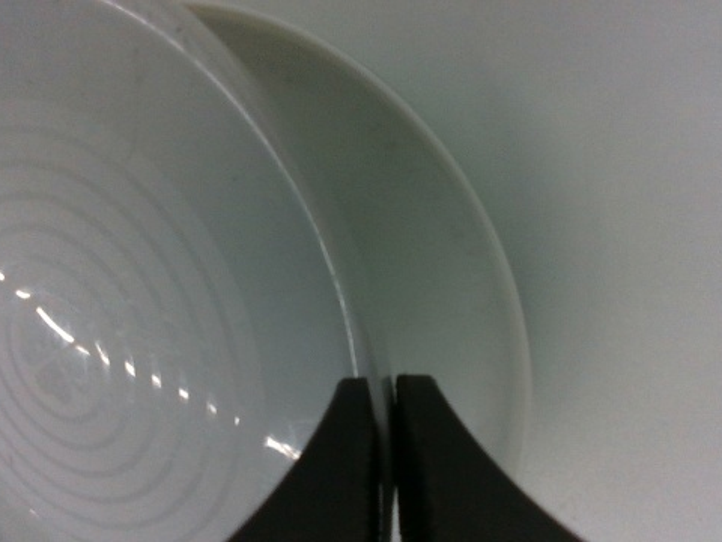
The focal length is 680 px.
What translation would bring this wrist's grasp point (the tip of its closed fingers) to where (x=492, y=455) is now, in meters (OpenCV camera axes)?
(0.029, 0.016, 0.063)

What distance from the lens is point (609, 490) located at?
0.587 ft

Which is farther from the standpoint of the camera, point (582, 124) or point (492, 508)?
point (582, 124)

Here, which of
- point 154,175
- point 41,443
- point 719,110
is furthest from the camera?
point 41,443

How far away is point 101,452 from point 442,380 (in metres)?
0.105

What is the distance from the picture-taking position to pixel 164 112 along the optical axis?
172 millimetres

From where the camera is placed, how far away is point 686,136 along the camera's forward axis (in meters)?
0.158

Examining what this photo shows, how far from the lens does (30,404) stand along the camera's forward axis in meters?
0.204

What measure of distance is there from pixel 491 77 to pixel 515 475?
0.342 feet

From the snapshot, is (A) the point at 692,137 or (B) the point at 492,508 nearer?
(B) the point at 492,508

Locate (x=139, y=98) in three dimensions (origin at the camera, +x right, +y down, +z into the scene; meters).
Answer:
(-0.056, -0.044, 0.172)

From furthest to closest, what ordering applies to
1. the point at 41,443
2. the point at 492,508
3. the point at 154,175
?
the point at 41,443
the point at 154,175
the point at 492,508

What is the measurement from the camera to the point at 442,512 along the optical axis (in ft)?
0.274

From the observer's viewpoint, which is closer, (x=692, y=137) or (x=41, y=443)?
(x=692, y=137)

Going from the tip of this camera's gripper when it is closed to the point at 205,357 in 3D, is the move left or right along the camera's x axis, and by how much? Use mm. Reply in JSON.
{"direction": "left", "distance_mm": 49}

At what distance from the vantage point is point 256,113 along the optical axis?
17.0 centimetres

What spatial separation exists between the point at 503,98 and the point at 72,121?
0.362 ft

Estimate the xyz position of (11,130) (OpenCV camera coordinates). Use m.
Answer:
(-0.094, -0.038, 0.183)

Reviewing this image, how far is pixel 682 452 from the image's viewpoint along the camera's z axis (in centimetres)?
17.2

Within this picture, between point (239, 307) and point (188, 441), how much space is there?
45 millimetres

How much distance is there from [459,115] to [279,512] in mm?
114

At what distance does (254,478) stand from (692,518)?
11.5cm

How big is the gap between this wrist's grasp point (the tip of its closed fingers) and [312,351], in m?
0.060

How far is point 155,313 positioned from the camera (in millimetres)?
187

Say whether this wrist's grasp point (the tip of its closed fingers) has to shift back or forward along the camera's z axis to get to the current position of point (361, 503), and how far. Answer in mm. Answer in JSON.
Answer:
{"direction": "back", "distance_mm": 35}

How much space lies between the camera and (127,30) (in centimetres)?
16.9

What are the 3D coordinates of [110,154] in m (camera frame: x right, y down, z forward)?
(-0.066, -0.031, 0.178)
